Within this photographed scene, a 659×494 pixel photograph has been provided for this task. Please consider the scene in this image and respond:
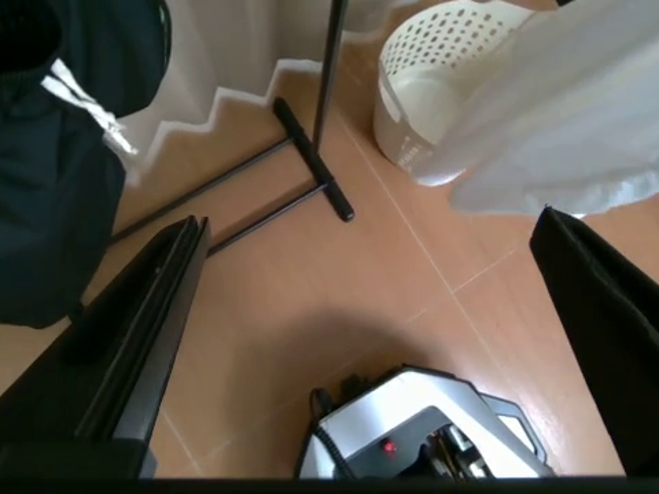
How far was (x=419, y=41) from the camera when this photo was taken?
3.944ft

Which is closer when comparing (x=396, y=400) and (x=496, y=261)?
(x=396, y=400)

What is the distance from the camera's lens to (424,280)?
1294 mm

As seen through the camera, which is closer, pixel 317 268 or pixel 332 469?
pixel 332 469

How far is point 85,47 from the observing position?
457mm

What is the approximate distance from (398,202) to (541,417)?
29.08 inches

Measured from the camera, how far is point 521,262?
132.5cm

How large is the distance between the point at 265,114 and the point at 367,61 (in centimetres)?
36.2

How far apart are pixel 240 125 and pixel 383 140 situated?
0.421 meters

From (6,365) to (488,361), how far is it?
129.4 cm

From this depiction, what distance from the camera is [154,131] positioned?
48.74 inches

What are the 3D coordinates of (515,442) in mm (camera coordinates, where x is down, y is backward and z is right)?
(447, -1012, 424)

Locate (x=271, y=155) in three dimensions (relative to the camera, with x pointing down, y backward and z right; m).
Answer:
(-0.266, -1.313, -0.171)

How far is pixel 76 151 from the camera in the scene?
42.4cm

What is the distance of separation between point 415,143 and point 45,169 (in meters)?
0.833

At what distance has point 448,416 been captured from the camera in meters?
1.010

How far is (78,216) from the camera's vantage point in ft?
1.602

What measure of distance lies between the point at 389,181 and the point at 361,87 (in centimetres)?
30.8

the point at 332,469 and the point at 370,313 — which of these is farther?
the point at 370,313

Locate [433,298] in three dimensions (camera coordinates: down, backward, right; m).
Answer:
(0.148, -1.288, 0.297)

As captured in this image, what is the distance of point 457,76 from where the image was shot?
4.378 feet
